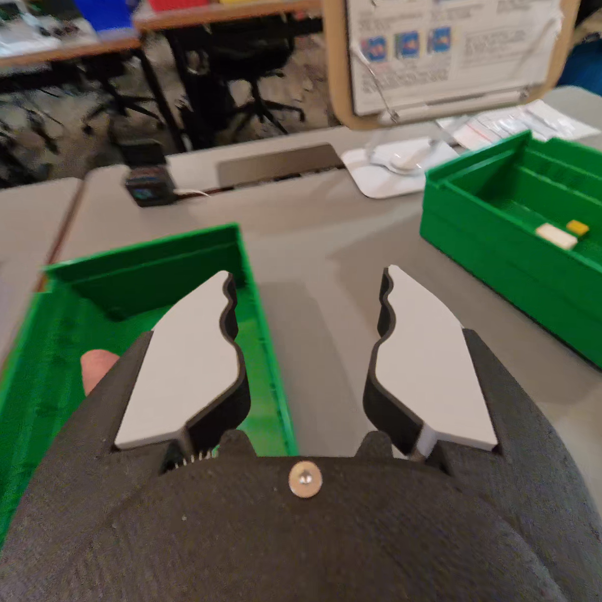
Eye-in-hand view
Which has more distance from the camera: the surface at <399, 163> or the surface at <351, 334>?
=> The surface at <399, 163>, I'd say.
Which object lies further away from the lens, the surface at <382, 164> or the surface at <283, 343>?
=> The surface at <382, 164> is the farther one.
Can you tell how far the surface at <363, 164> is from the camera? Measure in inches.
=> Maybe 21.4 in.
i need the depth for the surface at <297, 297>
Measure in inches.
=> Looks like 15.0 in.
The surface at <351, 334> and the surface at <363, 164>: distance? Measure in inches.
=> That's roughly 15.0 in.
